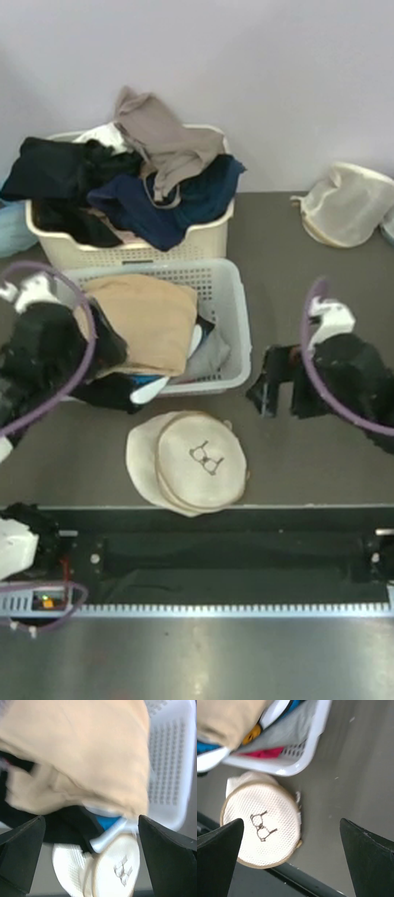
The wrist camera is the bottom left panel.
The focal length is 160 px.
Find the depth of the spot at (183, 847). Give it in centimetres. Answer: Roughly 8 cm.
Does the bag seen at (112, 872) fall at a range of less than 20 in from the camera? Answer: Yes.
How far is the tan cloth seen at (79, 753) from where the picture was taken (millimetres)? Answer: Roughly 212 mm.
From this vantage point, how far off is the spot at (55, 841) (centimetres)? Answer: Roughly 19 cm.
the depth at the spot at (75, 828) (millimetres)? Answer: Roughly 197 mm.
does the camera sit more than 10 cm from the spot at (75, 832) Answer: Yes.
